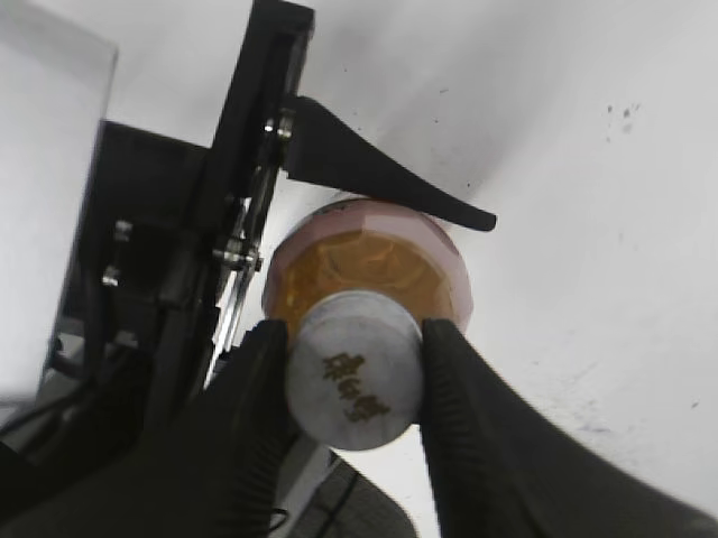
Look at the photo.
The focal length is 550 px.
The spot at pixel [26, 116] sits 8.4 centimeters from the camera.
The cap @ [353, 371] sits 10.5 centimeters from the camera.
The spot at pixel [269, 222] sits 32.3 centimeters from the camera.
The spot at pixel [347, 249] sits 14.2 centimeters from the camera.
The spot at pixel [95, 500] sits 6.2 centimeters from the camera.
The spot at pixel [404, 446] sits 34.2 centimeters from the camera.
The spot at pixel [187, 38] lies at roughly 30.4 centimeters from the camera.
